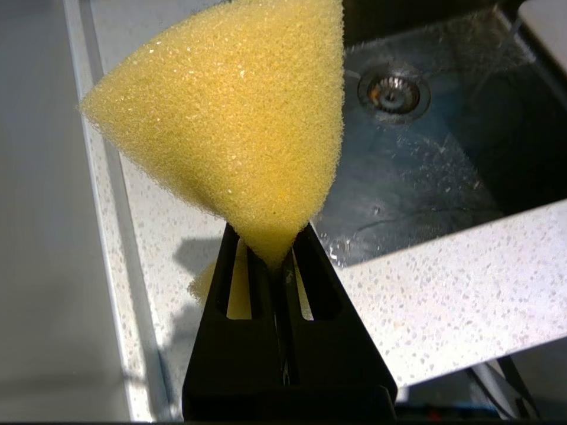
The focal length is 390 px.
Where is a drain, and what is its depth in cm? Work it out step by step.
Location: (392, 89)
Opposite edges: (358, 88), (430, 96)
Span in pixels = sqrt((430 - 358)^2 + (96 - 88)^2) = 72 px
True span ≈ 11.7 cm
Depth = focal length * true span / span in pixels = 390 * 11.7 / 72 = 63.4 cm
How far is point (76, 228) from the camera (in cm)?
38.6
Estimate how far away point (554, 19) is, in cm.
38.8
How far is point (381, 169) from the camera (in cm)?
59.9
